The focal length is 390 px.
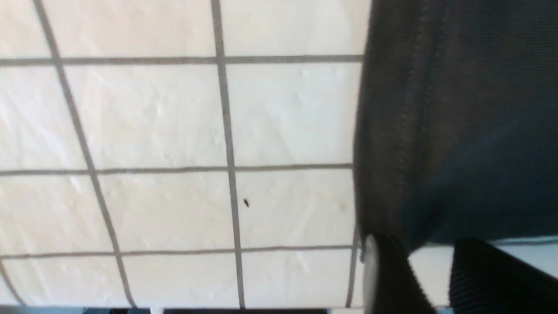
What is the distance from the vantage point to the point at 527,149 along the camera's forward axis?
0.430ft

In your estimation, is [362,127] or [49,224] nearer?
[362,127]

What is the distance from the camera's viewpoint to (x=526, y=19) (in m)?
0.112

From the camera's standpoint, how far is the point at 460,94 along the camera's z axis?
0.121 meters

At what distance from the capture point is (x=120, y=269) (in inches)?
6.56

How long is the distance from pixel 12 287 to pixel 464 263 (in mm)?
179

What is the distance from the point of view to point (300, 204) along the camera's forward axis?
151 mm

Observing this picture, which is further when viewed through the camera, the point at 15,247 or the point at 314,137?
the point at 15,247

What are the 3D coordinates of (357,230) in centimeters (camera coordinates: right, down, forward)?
(3.1, 2.7, 15.8)

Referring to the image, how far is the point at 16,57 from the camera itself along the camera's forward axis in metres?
0.118

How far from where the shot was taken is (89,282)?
170 millimetres

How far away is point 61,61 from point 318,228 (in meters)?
0.106

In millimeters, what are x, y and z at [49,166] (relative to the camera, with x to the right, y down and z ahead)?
(-81, 2, 138)

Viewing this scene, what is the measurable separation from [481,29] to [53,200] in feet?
0.504

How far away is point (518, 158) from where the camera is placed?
132mm

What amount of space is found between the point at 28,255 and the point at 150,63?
101 mm

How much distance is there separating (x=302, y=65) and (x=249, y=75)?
0.055 ft

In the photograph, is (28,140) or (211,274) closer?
(28,140)

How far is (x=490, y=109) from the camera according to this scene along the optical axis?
4.86 inches

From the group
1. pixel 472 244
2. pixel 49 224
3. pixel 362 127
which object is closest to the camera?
pixel 472 244

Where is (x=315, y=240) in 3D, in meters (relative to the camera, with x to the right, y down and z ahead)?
(0.014, 0.032, 0.161)

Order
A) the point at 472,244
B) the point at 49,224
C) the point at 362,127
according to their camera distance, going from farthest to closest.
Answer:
the point at 49,224, the point at 362,127, the point at 472,244
